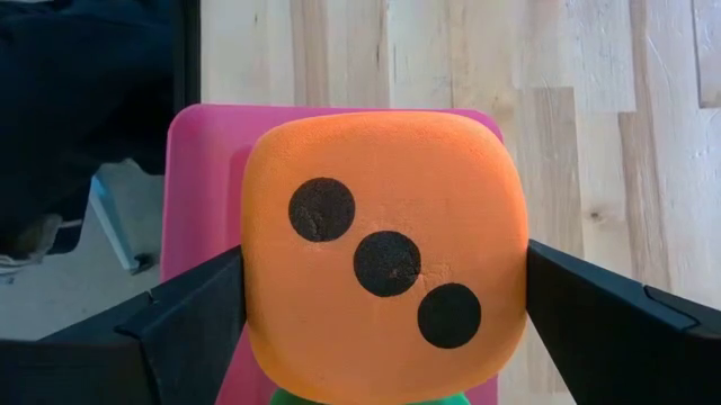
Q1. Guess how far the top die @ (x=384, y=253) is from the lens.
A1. 9.6 centimeters

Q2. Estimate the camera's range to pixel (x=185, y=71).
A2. 27.5 centimeters

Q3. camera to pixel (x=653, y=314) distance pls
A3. 6.4 centimeters

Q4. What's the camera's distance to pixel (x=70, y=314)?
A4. 110.1 centimeters

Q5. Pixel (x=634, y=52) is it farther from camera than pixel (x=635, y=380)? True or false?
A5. True

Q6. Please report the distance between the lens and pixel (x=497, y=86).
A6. 26.6 centimeters

